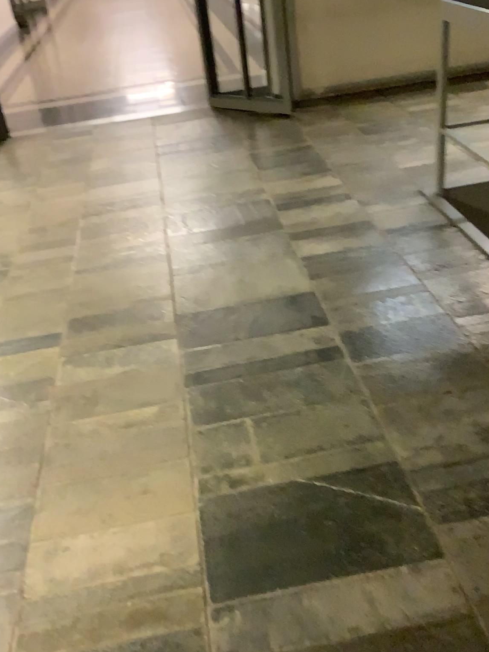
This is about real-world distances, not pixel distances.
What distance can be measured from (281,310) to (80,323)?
2.74 ft

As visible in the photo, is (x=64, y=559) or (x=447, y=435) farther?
(x=447, y=435)

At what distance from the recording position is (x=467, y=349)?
91.6 inches

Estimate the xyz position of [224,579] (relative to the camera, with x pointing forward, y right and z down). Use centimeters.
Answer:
(164, -5, 62)

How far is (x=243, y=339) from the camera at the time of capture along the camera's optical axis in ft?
8.40

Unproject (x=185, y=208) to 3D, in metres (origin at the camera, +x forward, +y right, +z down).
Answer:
(3.78, -0.32, -0.65)

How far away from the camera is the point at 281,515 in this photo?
5.88 feet

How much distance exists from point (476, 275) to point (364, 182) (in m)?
1.27

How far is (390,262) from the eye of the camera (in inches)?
116

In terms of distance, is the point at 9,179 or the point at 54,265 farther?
the point at 9,179

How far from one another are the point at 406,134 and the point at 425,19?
3.62ft

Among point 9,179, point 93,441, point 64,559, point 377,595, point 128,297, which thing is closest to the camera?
point 377,595

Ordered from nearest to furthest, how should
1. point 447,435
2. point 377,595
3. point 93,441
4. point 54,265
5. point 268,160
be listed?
1. point 377,595
2. point 447,435
3. point 93,441
4. point 54,265
5. point 268,160

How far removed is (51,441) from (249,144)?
306 centimetres

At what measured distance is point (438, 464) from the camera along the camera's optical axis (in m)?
1.87

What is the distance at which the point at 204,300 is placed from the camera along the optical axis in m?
2.85

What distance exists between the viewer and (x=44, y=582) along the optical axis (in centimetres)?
170

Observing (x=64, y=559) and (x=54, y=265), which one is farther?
(x=54, y=265)

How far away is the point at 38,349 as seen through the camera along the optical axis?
2.69m

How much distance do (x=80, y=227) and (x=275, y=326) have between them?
62.8 inches

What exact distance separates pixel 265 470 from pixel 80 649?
27.0 inches

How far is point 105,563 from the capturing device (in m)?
1.73

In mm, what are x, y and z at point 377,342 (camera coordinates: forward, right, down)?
(2436, 479, 59)
